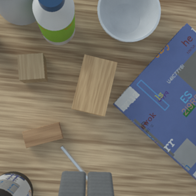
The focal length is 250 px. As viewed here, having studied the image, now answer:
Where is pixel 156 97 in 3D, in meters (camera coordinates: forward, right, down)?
(0.377, 0.085, -0.001)

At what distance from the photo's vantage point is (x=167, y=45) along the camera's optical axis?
38.3cm

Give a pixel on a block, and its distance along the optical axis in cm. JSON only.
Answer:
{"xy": [94, 85], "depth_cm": 33.2}

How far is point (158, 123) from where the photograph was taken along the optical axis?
14.75 inches

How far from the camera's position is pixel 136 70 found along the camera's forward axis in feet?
1.284

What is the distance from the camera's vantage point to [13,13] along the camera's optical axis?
339 mm

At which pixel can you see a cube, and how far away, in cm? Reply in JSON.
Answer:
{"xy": [32, 68], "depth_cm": 34.5}

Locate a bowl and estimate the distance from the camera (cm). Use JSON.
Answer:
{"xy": [129, 10], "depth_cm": 39.3}

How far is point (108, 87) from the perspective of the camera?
33.3 centimetres

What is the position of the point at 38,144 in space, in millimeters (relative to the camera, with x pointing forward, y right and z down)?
(356, -84, 66)

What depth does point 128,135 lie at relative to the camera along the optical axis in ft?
1.260

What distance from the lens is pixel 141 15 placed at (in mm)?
392

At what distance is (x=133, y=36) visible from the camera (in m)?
0.383

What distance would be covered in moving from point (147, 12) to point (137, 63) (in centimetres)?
7.5
